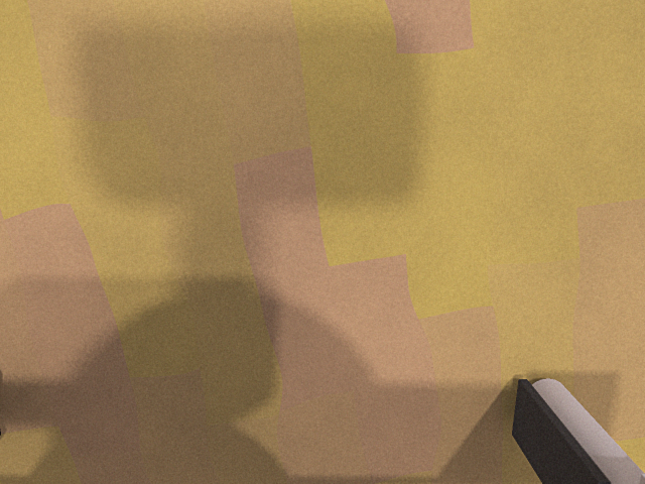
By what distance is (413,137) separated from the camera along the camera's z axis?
3.90 inches

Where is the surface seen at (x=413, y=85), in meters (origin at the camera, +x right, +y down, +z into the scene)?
(0.017, -0.030, 0.097)

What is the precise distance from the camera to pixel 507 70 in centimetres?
9.6

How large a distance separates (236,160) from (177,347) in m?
0.04

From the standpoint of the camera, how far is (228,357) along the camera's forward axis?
10.9cm

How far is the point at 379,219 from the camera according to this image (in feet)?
0.34

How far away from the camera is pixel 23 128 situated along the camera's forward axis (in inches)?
3.86

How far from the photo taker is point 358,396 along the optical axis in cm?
11.2

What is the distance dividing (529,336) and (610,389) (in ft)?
0.07

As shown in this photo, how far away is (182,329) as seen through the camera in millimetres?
108

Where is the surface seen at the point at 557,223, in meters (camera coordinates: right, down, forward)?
(0.047, -0.004, 0.103)

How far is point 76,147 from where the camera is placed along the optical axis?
99 millimetres

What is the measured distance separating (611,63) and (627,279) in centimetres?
4.3

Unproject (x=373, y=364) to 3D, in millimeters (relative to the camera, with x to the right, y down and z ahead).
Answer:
(11, 26, 110)

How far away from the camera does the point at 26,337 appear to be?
108mm
